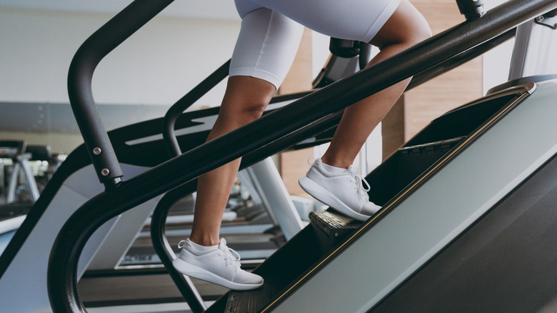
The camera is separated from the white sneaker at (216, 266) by 6ft.
